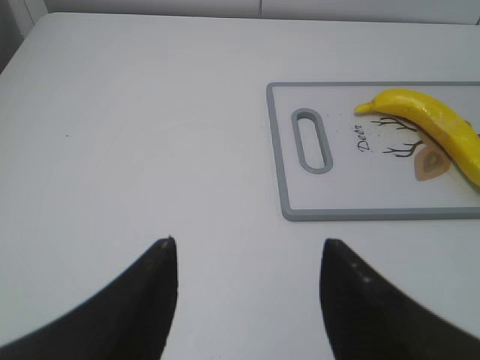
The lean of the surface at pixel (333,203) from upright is 89 deg.
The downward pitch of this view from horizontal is 52 deg.
